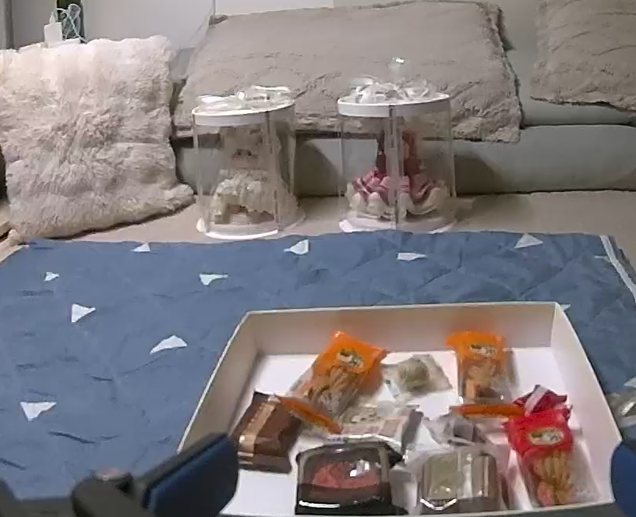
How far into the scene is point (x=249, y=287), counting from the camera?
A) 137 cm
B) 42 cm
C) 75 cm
C
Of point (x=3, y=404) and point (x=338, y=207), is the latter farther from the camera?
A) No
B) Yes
B
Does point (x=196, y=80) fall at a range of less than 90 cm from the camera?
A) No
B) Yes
A
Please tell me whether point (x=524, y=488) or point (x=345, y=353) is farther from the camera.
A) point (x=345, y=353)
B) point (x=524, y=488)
A
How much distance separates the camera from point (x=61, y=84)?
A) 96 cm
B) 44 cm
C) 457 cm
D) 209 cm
A
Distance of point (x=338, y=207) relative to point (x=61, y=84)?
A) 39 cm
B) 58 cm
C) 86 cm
B
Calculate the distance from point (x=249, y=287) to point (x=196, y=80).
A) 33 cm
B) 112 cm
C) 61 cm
C
